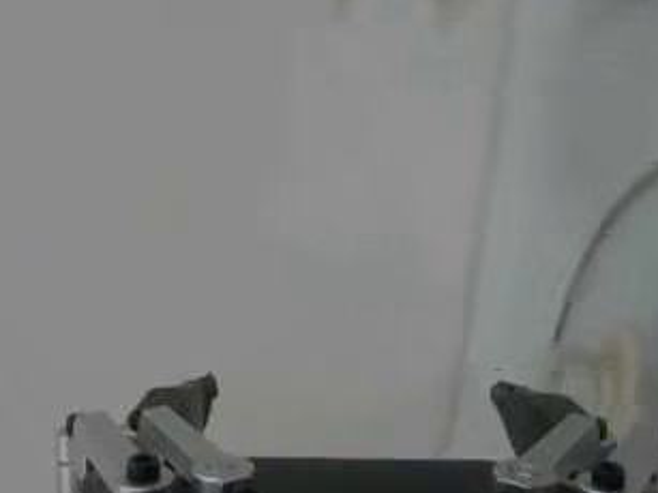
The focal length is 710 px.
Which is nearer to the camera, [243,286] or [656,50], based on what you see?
[656,50]

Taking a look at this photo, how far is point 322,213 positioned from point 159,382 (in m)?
0.227

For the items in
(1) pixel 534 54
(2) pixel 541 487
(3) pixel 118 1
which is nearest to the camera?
(2) pixel 541 487

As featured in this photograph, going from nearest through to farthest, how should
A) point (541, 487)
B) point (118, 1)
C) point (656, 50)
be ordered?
point (541, 487) < point (656, 50) < point (118, 1)

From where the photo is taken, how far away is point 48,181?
673 mm

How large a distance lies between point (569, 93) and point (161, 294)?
1.345ft

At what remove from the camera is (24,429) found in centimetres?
68.0

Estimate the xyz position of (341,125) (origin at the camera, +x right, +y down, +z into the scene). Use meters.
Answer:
(0.013, -0.119, 0.688)

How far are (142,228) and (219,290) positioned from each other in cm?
9.5

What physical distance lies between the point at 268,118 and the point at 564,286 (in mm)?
329

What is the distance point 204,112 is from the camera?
679mm

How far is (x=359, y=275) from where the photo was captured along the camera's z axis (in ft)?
2.281

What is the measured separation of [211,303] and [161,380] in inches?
3.47

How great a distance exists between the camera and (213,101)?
67.9 cm

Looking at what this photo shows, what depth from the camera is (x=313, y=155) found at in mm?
687

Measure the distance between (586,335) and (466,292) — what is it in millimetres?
241

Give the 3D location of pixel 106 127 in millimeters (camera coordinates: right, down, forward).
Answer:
(-214, -114, 673)

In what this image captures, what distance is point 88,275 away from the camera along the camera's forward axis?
678 mm

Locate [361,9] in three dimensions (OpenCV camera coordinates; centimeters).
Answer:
(3.2, -23.3, 68.7)

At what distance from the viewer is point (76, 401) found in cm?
68.2

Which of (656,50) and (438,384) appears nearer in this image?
(656,50)

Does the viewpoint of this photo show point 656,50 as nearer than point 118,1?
Yes

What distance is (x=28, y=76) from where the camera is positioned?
2.189ft
